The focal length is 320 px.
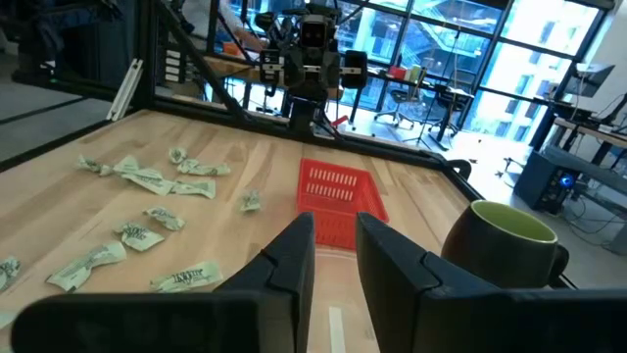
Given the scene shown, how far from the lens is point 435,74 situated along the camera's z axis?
397.2 cm

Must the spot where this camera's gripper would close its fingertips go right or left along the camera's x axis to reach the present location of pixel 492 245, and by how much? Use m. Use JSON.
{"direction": "right", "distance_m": 0.166}

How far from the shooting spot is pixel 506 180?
3.692 m

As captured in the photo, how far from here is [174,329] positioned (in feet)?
0.121

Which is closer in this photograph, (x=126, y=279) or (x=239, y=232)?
(x=126, y=279)

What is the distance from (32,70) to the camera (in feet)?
2.247

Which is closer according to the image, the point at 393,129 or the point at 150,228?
the point at 150,228

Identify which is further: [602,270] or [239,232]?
[602,270]

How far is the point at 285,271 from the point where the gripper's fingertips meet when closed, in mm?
45

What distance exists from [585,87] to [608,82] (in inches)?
7.36

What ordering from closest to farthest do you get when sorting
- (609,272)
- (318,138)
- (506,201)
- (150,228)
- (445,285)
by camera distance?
1. (445,285)
2. (150,228)
3. (318,138)
4. (609,272)
5. (506,201)

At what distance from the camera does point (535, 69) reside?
3899 mm

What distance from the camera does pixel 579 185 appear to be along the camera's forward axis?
3.172 meters

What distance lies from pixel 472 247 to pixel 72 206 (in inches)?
17.30

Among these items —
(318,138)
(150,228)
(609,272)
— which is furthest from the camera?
(609,272)

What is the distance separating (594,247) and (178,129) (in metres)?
3.428

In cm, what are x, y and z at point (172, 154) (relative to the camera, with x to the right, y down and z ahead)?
(-22.9, -3.5, 52.7)

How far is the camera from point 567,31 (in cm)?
378.2

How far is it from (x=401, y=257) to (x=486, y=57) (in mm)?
4582

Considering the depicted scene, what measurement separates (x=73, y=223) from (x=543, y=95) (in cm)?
492.3

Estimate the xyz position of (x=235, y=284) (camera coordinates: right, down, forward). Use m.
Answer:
(-0.014, 0.021, 0.061)

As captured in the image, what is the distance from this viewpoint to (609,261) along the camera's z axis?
250.6 cm

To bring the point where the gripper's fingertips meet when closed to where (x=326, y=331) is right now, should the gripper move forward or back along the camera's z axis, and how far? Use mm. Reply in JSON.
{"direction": "forward", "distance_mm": 175}

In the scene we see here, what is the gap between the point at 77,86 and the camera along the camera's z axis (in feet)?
2.358

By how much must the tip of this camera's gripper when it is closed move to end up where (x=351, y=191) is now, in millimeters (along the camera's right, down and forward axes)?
(53, 7, 407)

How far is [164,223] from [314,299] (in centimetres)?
18.8

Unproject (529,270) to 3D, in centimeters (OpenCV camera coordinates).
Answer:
(20.7, 9.0, 30.2)
